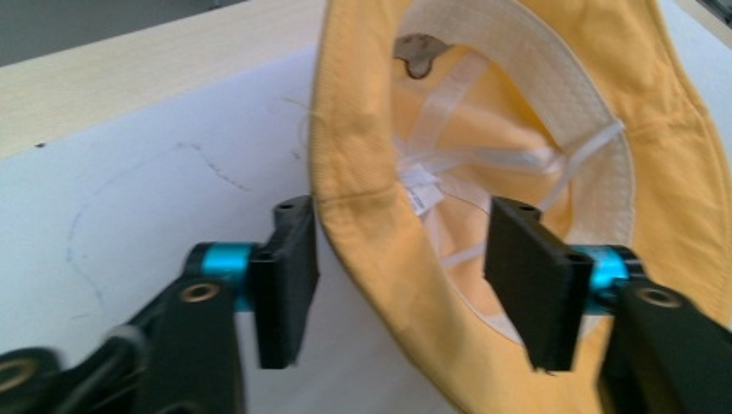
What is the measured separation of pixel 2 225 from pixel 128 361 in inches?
5.90

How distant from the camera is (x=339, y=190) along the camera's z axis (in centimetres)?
8.6

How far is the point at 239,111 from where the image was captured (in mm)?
211

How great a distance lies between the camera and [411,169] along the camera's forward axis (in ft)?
0.69

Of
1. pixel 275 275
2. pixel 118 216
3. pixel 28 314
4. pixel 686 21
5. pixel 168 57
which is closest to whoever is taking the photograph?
pixel 275 275

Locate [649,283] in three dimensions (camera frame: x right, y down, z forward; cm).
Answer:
(5.5, 1.5, 7.2)

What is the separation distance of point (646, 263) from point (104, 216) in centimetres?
25.5

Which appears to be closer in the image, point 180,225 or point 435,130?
point 180,225

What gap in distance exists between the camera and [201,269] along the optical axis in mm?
77

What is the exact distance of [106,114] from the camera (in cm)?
20.8

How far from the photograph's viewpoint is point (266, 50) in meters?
0.26

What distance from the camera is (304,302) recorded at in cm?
8.8

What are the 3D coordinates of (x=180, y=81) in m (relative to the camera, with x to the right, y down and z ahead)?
(-0.114, -0.077, 0.229)

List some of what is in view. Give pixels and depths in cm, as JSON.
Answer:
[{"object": "yellow hat", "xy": [518, 156], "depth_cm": 20.3}]

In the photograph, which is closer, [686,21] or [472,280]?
[472,280]

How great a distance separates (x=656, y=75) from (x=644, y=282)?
174 millimetres

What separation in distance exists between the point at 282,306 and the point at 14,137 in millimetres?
207

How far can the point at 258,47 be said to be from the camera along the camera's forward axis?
25.8 centimetres
